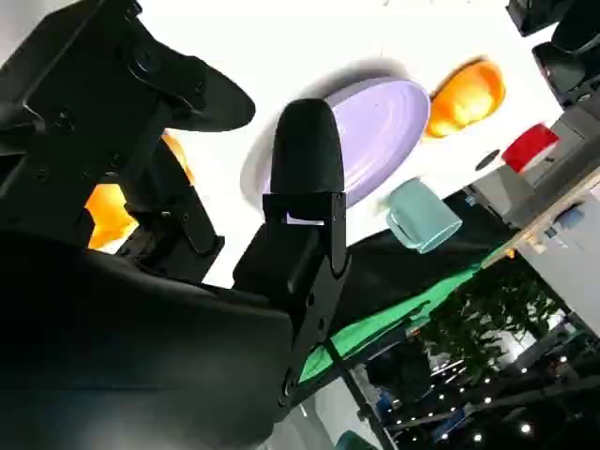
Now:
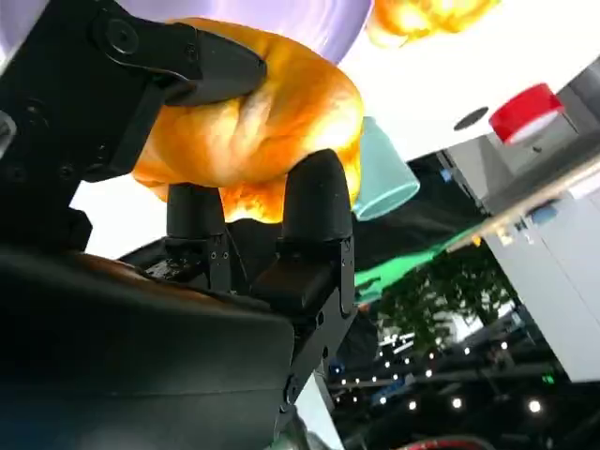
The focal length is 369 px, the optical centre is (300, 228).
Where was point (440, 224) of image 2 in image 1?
[475, 245]
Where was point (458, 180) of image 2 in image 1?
[483, 203]
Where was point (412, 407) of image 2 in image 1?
[477, 439]
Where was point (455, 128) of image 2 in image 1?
[476, 169]
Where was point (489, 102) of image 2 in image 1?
[500, 146]
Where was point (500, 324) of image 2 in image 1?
[554, 337]
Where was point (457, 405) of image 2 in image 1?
[527, 431]
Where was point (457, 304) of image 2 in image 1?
[503, 320]
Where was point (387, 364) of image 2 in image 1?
[441, 396]
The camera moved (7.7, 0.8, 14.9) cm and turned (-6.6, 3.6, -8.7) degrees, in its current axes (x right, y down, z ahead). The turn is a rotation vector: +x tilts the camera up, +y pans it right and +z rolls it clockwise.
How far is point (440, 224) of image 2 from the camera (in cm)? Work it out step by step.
Same point in image 1: (475, 245)
Lens distortion: small
Without the rotation = (475, 245) rotated by (6.6, -3.6, 8.7) degrees = (446, 227)
Parallax in x = 446 - 440 = 6 px, too small to triangulate
Estimated depth ≈ 102.1 cm
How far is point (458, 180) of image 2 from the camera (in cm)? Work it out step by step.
Same point in image 1: (483, 203)
Lens distortion: small
Without the rotation = (483, 203) rotated by (6.6, -3.6, 8.7) degrees = (461, 187)
Parallax in y = 187 - 180 = 7 px, too small to triangulate
Estimated depth ≈ 109.5 cm
